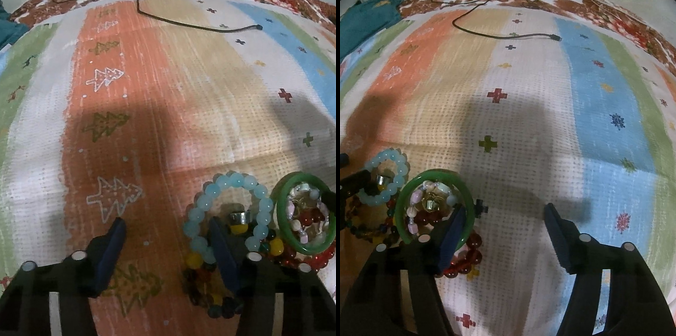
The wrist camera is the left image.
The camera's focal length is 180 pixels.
[INFO] closest to lens, the point at <256, 64> or the point at <126, 305>: The point at <126, 305>.
[INFO] the point at <120, 155> depth value: 14 centimeters.
[INFO] the point at <276, 252> depth (from camera): 11 centimeters.
